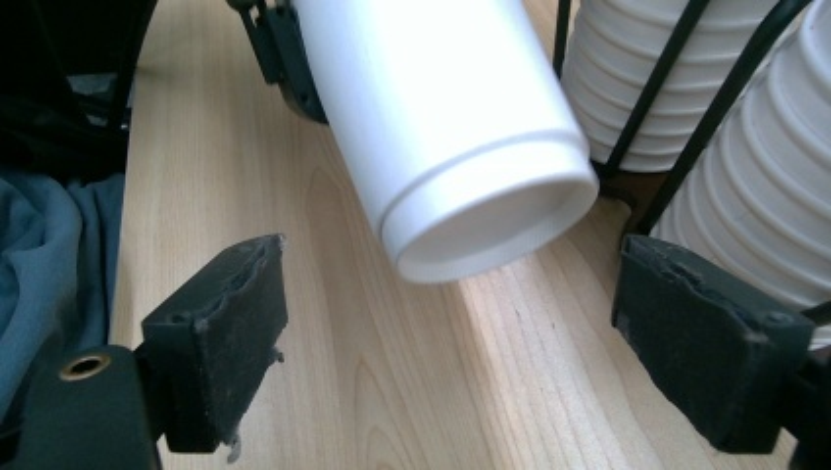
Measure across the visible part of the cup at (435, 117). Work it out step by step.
Real size: about 5.9 cm
Opposite edges: (343, 154), (551, 72)
Size in pixels = sqrt((551 - 343)^2 + (154 - 72)^2) = 224 px
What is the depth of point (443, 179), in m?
0.10
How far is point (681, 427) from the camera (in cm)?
17.8
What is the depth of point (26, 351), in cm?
19.0
